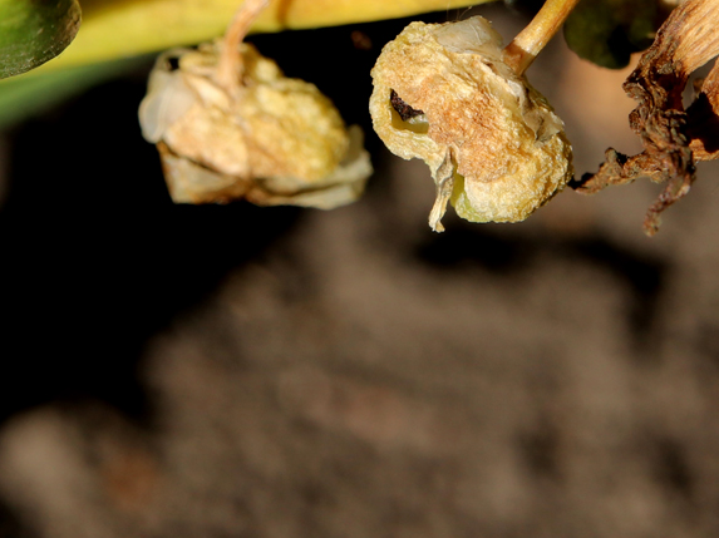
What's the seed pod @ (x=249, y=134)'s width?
0.4 inches
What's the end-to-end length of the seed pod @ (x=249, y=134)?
0.6 inches
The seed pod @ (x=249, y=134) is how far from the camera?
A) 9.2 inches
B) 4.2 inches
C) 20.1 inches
B
